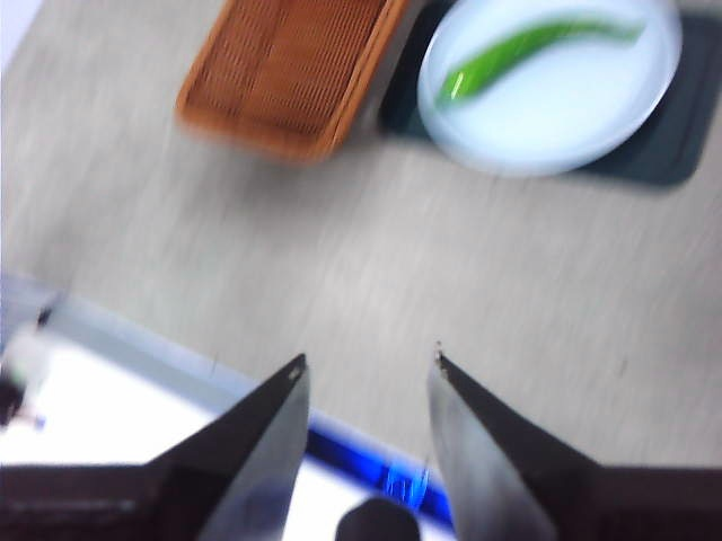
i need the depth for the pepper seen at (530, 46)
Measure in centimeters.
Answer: 42.8
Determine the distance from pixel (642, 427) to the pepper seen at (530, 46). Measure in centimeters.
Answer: 31.0
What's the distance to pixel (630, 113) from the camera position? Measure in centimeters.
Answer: 39.6
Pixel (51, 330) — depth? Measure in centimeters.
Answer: 56.9
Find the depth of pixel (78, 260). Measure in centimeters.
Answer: 58.5
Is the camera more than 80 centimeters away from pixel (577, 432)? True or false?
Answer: false
